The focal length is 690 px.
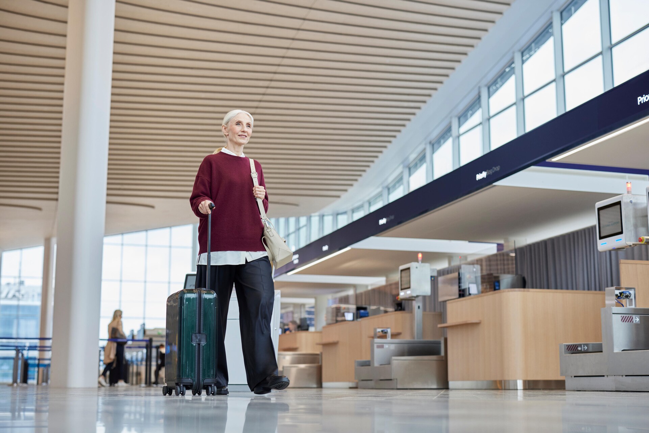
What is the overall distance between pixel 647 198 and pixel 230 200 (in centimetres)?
365

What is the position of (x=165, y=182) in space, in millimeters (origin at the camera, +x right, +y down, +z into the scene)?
(-3593, -760, 15508)

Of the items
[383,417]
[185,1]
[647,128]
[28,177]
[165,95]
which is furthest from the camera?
[28,177]

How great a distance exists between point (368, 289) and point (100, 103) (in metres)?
11.2

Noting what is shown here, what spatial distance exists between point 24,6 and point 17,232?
1305cm

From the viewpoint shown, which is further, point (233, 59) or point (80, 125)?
point (233, 59)

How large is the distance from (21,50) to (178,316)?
802cm

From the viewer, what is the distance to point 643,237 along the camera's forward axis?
5.55 metres

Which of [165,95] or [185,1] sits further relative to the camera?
[165,95]

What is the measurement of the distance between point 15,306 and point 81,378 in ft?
65.0

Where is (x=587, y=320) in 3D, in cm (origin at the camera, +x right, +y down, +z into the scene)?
(284, 112, 741)

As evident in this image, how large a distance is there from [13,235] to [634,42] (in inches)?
707

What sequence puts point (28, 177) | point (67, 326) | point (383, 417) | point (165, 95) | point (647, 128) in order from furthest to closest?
1. point (28, 177)
2. point (165, 95)
3. point (67, 326)
4. point (647, 128)
5. point (383, 417)

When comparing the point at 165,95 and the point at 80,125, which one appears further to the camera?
the point at 165,95

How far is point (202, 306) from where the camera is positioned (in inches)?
127

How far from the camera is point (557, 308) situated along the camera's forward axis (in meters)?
7.36

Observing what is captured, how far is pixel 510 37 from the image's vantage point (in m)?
11.7

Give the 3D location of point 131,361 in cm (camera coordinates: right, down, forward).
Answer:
(-428, 323, 1527)

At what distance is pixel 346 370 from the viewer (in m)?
12.5

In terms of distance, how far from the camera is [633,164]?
697 cm

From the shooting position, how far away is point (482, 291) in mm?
8922

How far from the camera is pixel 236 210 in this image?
11.6ft

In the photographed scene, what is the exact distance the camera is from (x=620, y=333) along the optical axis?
5605mm
